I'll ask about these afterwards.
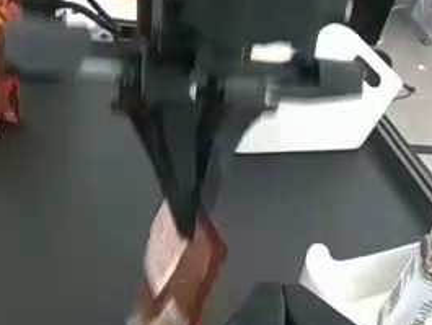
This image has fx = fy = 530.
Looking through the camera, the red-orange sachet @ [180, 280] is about 0.28 m away.
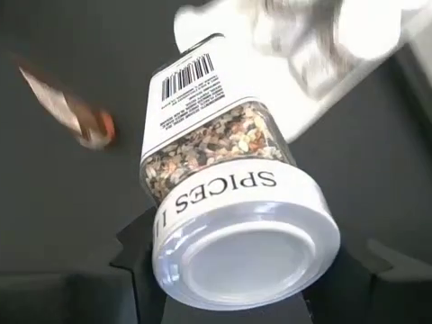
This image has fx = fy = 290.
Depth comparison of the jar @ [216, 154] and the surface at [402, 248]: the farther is the surface at [402, 248].
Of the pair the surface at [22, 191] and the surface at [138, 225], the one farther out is the surface at [22, 191].
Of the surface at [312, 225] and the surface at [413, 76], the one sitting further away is the surface at [413, 76].
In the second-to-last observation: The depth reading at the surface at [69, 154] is 0.47 m.
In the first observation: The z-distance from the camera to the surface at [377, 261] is 0.37 m.
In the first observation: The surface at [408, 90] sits 2.70 m from the camera.
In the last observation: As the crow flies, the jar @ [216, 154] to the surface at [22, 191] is 0.32 m.
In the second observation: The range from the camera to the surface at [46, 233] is 0.31 m.
